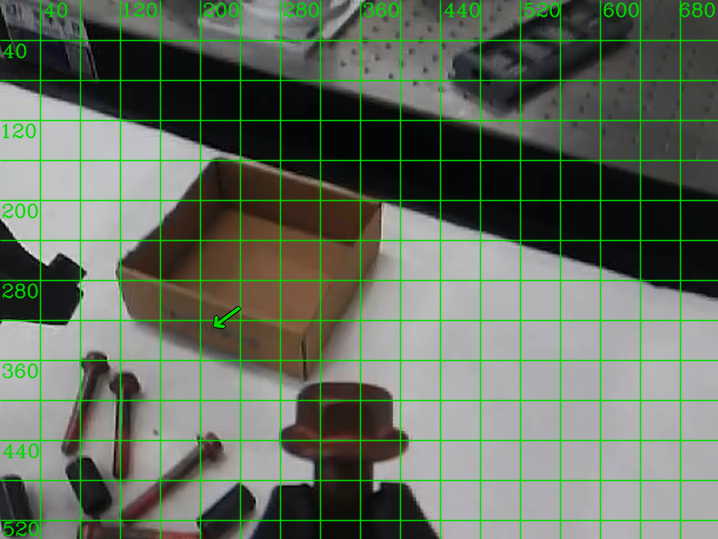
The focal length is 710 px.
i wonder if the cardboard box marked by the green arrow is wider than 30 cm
no
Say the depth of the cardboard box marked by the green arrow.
approximately 50.0 cm
